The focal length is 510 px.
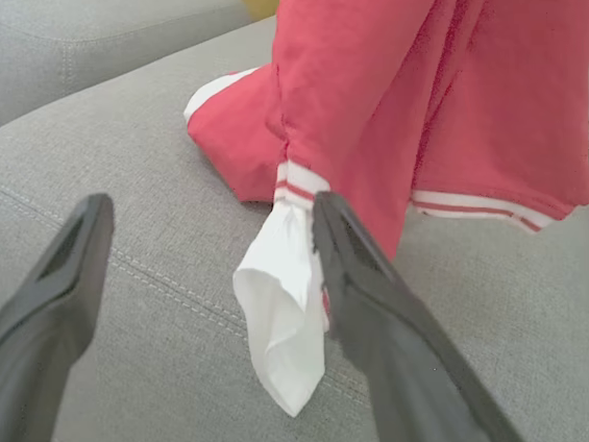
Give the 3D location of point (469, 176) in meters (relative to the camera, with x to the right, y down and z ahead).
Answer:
(0.094, -0.025, 0.292)

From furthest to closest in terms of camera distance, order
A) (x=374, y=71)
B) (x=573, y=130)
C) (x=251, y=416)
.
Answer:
(x=251, y=416) → (x=573, y=130) → (x=374, y=71)

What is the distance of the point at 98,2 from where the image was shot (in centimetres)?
76.0

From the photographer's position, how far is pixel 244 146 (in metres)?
0.366

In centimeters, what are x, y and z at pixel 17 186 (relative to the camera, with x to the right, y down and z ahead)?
(-22.8, -2.7, 39.8)

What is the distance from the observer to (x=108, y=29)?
28.29 inches

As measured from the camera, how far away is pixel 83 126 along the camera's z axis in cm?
45.4

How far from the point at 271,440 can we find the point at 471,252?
204mm

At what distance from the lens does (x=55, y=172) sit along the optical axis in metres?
0.405

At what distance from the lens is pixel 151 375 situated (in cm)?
36.2

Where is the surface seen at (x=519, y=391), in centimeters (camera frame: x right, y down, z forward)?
(13.7, 10.3, 35.0)

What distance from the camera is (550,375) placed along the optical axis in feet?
1.211

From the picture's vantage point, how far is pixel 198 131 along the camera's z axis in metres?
0.393

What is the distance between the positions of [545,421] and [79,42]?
684 mm

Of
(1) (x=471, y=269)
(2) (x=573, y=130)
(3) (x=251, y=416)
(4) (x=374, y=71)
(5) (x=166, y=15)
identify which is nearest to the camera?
(4) (x=374, y=71)

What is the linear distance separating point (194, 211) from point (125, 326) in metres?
0.096

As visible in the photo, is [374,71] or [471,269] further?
[471,269]

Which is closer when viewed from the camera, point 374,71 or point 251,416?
point 374,71

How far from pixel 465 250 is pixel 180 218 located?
0.721 feet

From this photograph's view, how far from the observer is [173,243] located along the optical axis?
14.54 inches

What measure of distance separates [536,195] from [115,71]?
2.098 ft

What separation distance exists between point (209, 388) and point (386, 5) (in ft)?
0.849

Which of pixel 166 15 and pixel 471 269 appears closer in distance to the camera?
pixel 471 269
